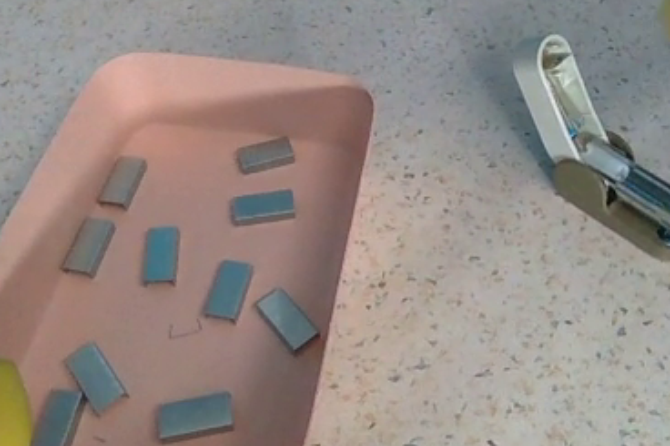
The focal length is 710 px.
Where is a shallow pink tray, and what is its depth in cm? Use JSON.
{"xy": [179, 111], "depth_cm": 34.9}
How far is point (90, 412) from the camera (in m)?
0.263
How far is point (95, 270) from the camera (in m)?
0.302
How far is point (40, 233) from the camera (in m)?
0.286
